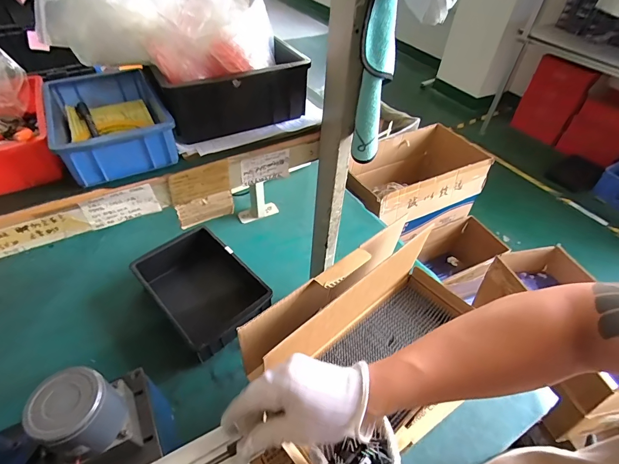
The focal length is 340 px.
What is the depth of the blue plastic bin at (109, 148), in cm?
45.5
